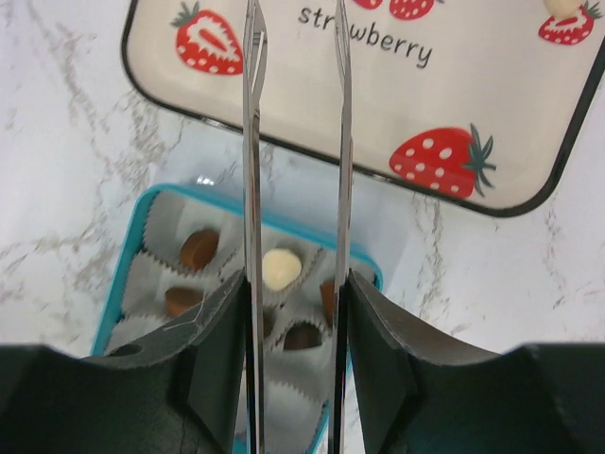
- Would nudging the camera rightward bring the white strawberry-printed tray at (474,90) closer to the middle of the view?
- yes
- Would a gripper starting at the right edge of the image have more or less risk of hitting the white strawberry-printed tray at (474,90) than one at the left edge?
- more
